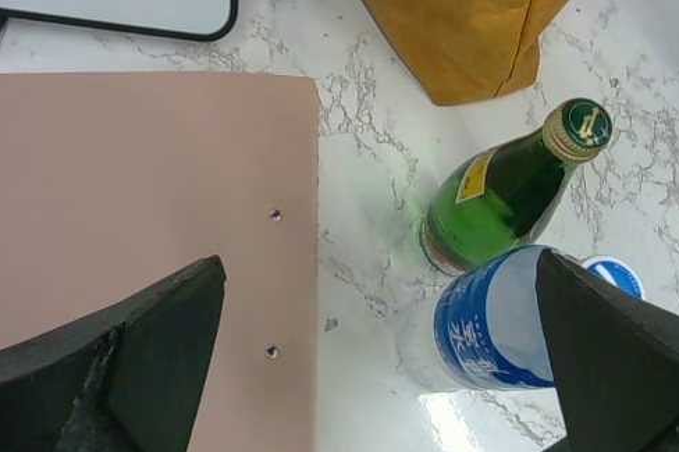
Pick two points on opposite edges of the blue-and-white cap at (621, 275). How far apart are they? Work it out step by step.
True size ≈ 2.1 cm
Opposite edges: (591, 258), (643, 288)
Size in pixels = √((643 - 591)² + (288 - 258)²) = 60 px
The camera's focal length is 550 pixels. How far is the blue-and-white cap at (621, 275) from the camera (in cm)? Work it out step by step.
Depth = focal length × true size / size in pixels = 550 × 2.1 / 60 = 19.2 cm
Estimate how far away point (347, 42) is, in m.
0.46
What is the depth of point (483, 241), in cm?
32.2
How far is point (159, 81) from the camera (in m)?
0.39
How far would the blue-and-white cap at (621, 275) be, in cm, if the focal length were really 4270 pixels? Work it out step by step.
Depth = focal length × true size / size in pixels = 4270 × 2.1 / 60 = 149.4 cm
